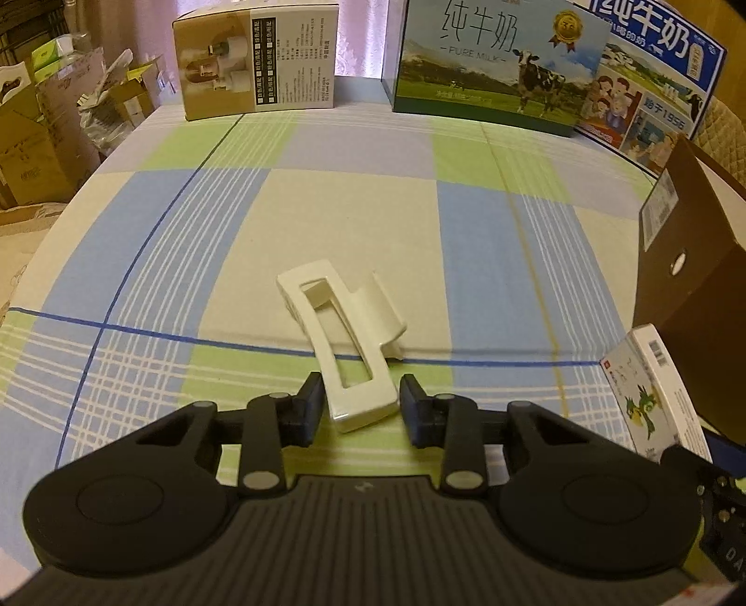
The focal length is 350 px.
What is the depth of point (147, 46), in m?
0.922
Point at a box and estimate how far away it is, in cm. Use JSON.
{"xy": [250, 55], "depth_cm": 29.6}
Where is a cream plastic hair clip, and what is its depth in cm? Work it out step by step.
Pixel: (374, 325)
Edge pixels: (315, 352), (401, 318)
Size in the image = √((401 - 315)² + (352 - 318)²) = 92 px
Real size ≈ 4.3 cm
Depth = focal length · real size / size in the image = 350 · 4.3 / 92 = 16.4 cm
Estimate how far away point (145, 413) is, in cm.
15.2
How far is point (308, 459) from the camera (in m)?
0.150
